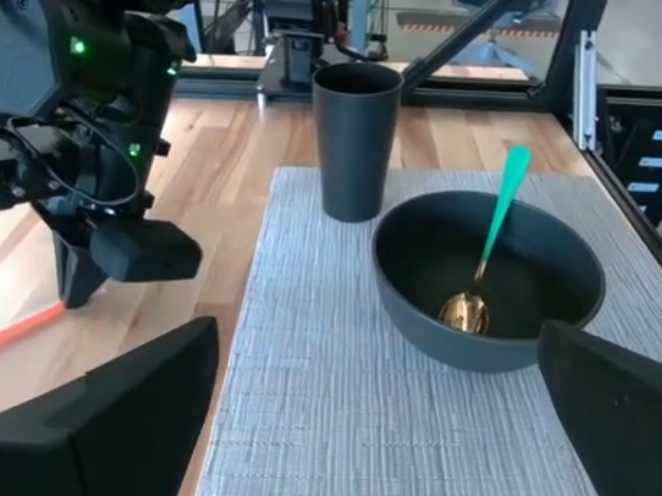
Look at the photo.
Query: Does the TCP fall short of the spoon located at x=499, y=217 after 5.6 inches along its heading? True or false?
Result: True
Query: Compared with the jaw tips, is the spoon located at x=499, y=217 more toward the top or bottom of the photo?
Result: The spoon located at x=499, y=217 is closer to the top edge than the jaw tips.
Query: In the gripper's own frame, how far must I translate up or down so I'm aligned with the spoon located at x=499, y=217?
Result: It's 1.1 inches down.
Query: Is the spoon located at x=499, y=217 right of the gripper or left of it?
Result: The answer is right.
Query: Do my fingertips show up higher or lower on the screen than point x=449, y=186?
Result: In the picture, the fingertips appear lower than point x=449, y=186.
